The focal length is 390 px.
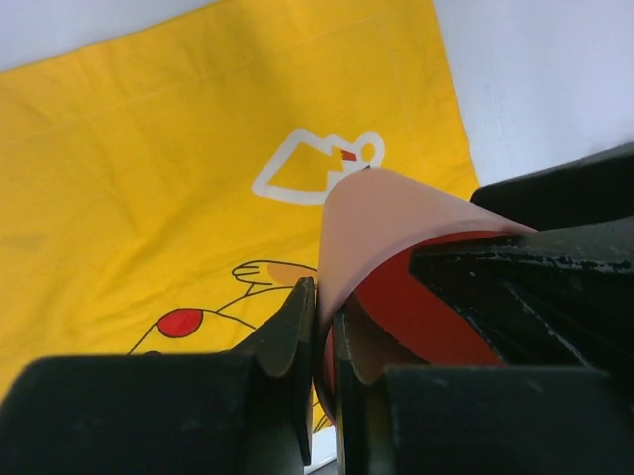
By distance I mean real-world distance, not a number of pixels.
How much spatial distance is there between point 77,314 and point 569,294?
13.30 inches

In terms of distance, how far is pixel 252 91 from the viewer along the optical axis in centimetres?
30.1

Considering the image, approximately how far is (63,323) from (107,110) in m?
0.17

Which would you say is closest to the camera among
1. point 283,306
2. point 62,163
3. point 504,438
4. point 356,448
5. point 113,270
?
point 504,438

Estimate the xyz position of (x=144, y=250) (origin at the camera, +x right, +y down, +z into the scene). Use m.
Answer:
(-0.142, 0.010, 0.308)

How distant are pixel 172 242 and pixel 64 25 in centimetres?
16.8

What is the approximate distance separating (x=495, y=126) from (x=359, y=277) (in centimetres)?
31.8

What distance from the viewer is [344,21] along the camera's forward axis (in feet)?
1.00

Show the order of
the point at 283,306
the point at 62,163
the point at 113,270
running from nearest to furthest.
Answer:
the point at 283,306
the point at 62,163
the point at 113,270

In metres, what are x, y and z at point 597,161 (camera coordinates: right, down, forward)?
(0.083, -0.023, 0.116)

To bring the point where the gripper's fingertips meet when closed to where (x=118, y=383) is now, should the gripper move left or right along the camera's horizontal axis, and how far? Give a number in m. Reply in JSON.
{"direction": "left", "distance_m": 0.018}

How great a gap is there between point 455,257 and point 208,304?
260 mm

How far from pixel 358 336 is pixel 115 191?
271mm

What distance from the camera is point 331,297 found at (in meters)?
0.11

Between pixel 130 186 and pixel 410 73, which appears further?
pixel 410 73

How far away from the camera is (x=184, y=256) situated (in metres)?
0.32

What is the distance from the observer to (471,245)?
0.11m

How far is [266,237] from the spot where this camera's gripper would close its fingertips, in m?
0.19

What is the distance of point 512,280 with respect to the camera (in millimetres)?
102

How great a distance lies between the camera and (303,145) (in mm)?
320

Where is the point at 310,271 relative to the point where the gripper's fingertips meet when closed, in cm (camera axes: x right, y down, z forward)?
(-1.1, 1.1, 19.8)

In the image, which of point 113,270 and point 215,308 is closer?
point 113,270

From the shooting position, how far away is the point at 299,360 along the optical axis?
0.08m

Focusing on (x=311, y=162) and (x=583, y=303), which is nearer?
(x=583, y=303)

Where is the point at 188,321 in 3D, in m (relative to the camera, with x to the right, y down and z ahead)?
(-0.114, 0.071, 0.329)

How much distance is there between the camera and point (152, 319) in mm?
322

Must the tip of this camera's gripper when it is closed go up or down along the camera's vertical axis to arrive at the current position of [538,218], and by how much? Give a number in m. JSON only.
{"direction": "up", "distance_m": 0.026}
